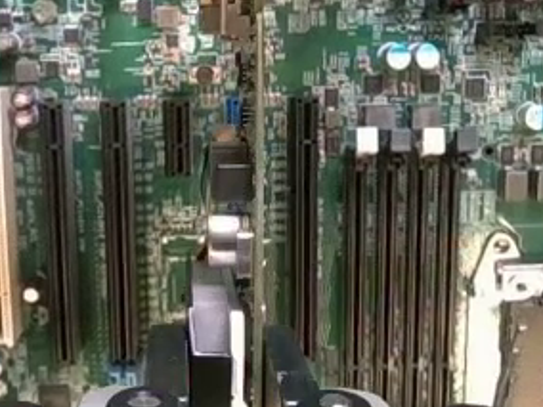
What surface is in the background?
A green circuit board
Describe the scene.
A green circuit board fills the view, with long dark slots and many small electronic components. A thin upright piece runs down the middle, seen nearly edge-on. Parts of the gripper show at the bottom.
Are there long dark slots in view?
Yes, several.
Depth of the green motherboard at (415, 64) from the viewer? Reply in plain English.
In camera coordinates, the green motherboard at (415, 64) has a depth of 251 millimeters.
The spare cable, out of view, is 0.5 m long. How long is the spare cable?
0.5 m
